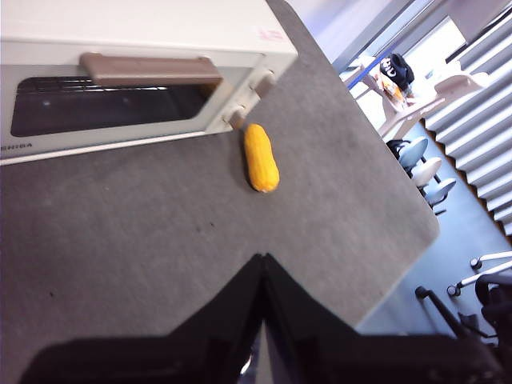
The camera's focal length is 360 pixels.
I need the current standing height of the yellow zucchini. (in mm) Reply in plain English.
Its top is 45 millimetres up.
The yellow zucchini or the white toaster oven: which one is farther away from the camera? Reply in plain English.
It would be the yellow zucchini.
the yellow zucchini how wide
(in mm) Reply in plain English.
I'd estimate 42 millimetres.
